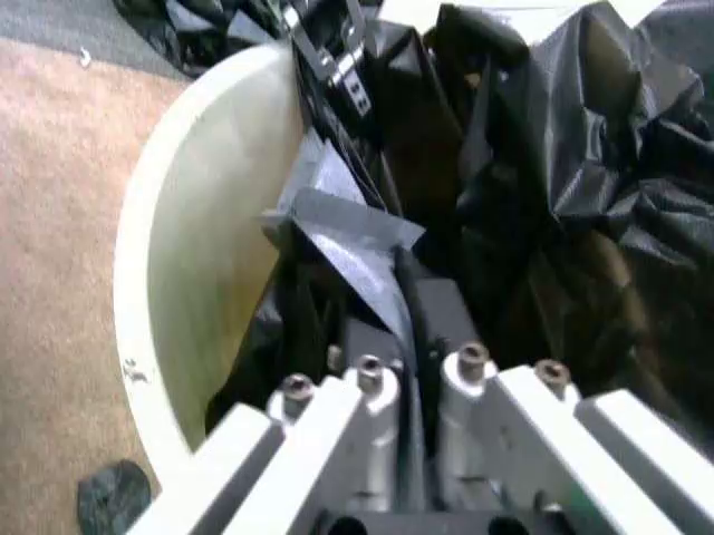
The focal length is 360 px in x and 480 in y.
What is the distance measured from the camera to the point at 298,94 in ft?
0.710

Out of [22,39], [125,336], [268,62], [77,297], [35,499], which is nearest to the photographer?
[125,336]

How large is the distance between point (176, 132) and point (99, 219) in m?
0.420

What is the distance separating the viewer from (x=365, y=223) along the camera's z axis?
0.450ft

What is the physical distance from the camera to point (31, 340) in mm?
391

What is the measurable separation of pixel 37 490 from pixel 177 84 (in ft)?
1.776

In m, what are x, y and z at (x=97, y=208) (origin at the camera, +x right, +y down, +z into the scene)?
(-0.349, -0.064, 0.495)

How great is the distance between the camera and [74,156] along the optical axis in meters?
0.513

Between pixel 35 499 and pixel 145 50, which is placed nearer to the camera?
pixel 35 499

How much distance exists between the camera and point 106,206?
50.4cm

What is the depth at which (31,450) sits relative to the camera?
35.0 cm

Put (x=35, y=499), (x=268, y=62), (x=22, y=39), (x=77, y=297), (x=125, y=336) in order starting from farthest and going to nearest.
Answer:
(x=22, y=39) > (x=77, y=297) > (x=35, y=499) > (x=268, y=62) > (x=125, y=336)

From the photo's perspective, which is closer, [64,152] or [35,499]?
[35,499]

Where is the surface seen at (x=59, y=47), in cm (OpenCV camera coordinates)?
(-47.2, -27.2, 58.3)

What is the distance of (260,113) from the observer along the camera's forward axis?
208mm

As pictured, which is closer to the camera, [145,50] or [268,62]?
[268,62]

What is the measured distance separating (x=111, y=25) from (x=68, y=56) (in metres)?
0.112

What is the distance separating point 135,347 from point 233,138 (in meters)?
0.108

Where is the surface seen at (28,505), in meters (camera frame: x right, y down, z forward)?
(-0.297, 0.163, 0.332)

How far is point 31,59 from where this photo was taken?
549 millimetres

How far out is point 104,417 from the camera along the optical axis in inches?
15.40

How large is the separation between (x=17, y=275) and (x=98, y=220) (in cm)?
10.3

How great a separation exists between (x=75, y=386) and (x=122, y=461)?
3.29 inches
